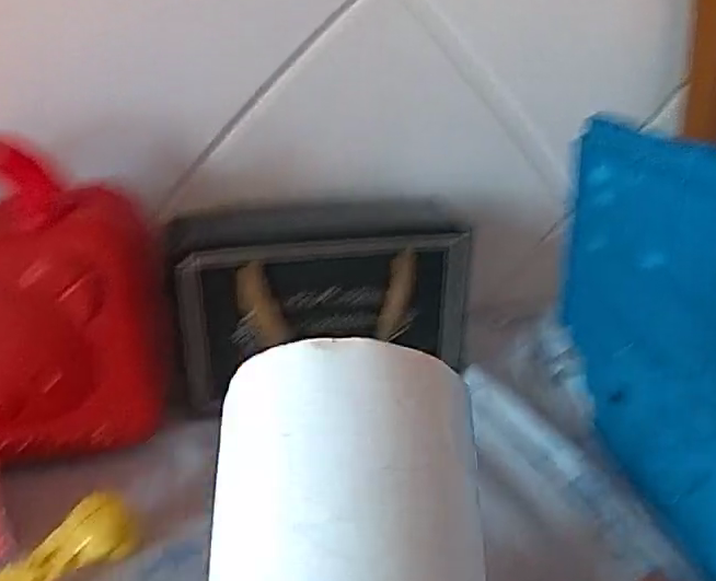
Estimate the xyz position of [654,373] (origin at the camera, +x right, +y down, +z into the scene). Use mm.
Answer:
(210, 50, 444)

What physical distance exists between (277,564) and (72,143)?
0.626 meters

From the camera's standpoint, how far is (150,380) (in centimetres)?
55.2

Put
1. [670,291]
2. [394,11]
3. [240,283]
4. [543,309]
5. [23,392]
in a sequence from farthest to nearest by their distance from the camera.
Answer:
[543,309], [394,11], [240,283], [23,392], [670,291]

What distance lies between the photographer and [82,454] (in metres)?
0.576

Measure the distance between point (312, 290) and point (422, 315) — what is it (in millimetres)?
112

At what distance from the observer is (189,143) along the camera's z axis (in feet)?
2.208

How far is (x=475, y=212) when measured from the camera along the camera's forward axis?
2.759 feet

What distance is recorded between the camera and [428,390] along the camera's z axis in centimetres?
11.3

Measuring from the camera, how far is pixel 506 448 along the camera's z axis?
58.8cm

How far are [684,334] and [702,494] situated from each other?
0.355 feet

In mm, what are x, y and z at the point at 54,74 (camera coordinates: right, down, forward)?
(-286, -225, 590)

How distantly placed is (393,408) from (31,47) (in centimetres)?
62.1

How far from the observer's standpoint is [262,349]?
24.42 inches

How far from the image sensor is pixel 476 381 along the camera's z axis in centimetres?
67.6

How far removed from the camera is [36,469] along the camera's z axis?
0.554 metres

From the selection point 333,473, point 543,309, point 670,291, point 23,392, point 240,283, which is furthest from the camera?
point 543,309

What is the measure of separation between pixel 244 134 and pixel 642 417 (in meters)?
0.473

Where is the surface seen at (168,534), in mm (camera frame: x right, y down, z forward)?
(-149, 186, 484)

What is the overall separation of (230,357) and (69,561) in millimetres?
252

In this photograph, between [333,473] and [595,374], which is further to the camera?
[595,374]

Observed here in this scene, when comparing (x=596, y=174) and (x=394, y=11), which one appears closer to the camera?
(x=596, y=174)

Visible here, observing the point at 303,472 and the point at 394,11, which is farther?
the point at 394,11
